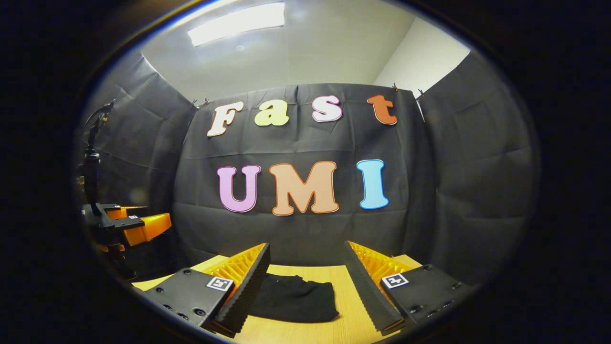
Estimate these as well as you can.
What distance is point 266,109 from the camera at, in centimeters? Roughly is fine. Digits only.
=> 93
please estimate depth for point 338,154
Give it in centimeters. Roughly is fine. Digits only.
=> 81
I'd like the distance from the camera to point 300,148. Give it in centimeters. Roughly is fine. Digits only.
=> 85
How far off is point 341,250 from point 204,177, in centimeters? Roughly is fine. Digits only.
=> 96
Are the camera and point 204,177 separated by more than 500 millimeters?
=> Yes.
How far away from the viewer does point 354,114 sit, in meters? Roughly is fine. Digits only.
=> 0.84
